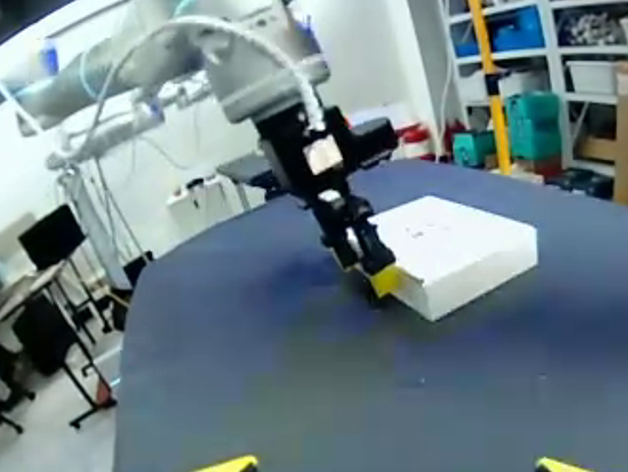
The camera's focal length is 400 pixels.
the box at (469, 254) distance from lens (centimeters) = 35.3
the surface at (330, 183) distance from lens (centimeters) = 33.9
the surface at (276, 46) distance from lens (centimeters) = 27.8
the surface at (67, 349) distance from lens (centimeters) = 245.1
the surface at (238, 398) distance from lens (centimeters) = 33.6
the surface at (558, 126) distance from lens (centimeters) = 250.9
